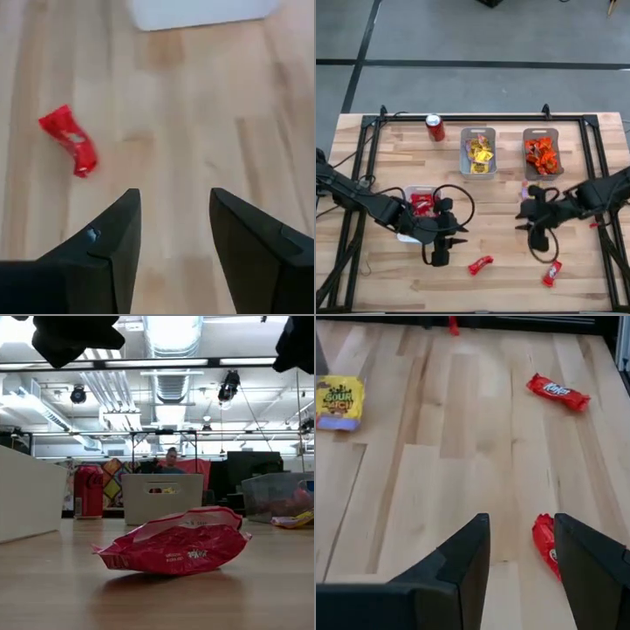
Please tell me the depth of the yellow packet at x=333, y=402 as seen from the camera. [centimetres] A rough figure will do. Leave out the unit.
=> 36
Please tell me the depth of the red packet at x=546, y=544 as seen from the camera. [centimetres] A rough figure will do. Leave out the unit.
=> 26
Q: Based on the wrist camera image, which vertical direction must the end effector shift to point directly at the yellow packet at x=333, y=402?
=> up
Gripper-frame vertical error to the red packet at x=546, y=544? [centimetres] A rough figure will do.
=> down by 9
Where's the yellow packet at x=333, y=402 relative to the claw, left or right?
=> left
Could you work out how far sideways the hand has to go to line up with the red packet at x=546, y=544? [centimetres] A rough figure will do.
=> right by 4
